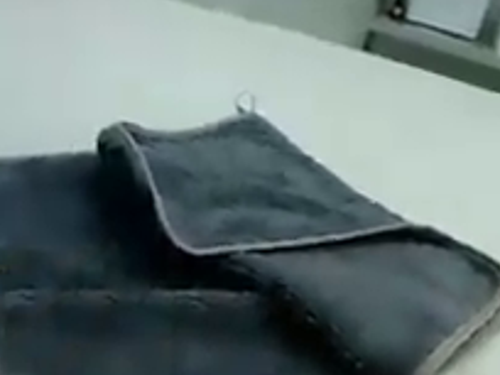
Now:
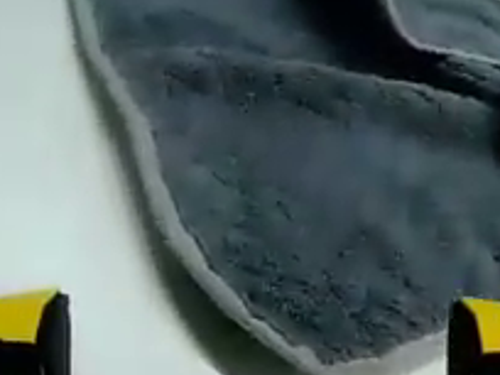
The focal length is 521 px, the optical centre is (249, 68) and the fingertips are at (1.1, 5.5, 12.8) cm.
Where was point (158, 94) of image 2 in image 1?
out of view
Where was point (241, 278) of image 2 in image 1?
out of view
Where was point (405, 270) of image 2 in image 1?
out of view
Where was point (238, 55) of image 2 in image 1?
[53, 293]
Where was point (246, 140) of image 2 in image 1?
[63, 364]
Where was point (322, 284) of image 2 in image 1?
out of view
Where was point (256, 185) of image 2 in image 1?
out of view
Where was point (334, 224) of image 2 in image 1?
out of view
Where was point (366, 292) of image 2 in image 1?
out of view
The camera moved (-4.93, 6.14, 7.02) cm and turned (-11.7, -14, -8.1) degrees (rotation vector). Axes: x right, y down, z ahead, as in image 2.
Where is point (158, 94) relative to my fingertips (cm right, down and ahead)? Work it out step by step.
Same point in image 1: out of view, so can't triangulate
Depth by eye ≈ 19.7 cm
Right of the camera = (x − centre x) × depth / focal length = (158 − 249) × 19.7 / 521 = -3.4 cm
Down from the camera = (y − centre y) × depth / focal length = (94 − 68) × 19.7 / 521 = 1.0 cm
From the fingertips = (right, down, depth) − fingertips = (-3.4, 1.0, 19.7) − (1.1, 5.5, 12.8) = (-4.5, -4.5, 6.9) cm
If I closed now, would that point be between the fingertips? no
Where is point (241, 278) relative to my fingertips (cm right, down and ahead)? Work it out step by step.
Same point in image 1: out of view, so can't triangulate
Depth by eye ≈ 13.6 cm
Right of the camera ≈ -0.2 cm
Down from the camera ≈ 5.8 cm
From the fingertips = (right, down, depth) − fingertips = (-0.2, 5.8, 13.6) − (1.1, 5.5, 12.8) = (-1.3, 0.3, 0.8) cm
If I closed now, would that point be between the fingertips? maybe
